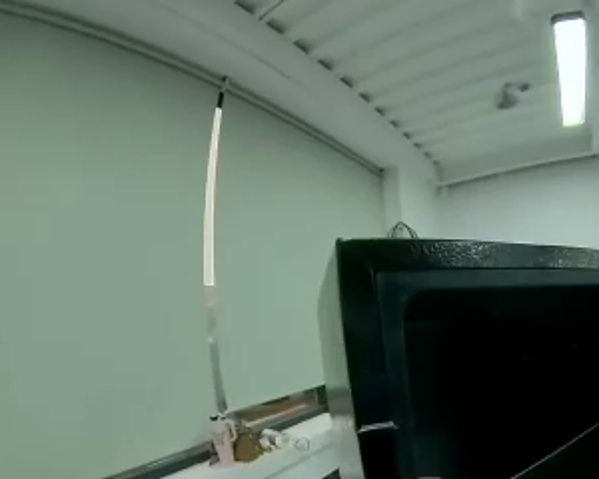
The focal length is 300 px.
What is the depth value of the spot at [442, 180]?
355 centimetres

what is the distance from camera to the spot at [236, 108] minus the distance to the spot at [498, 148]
-90 centimetres

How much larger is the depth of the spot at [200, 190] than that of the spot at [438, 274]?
169 centimetres

